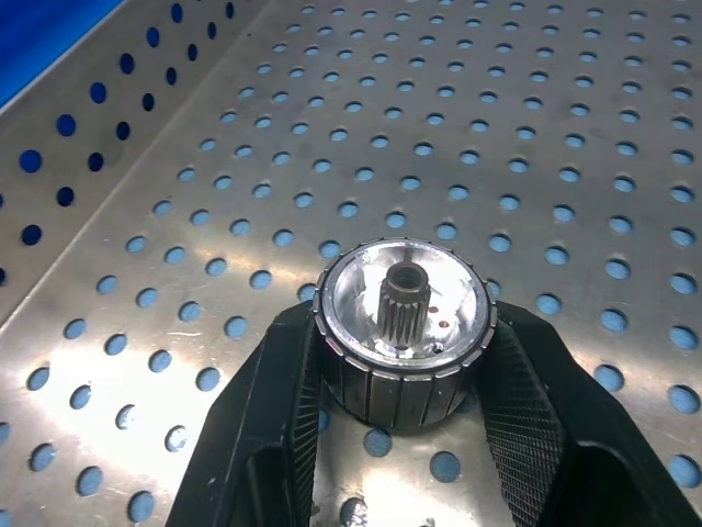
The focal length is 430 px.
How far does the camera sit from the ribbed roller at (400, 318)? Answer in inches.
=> Approx. 3 in.
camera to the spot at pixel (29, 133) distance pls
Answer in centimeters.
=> Approx. 12 cm.
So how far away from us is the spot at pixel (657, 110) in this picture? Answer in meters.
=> Approx. 0.15 m.
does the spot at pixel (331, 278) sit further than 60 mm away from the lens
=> Yes.
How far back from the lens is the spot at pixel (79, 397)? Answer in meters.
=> Approx. 0.11 m.
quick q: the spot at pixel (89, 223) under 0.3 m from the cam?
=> Yes.
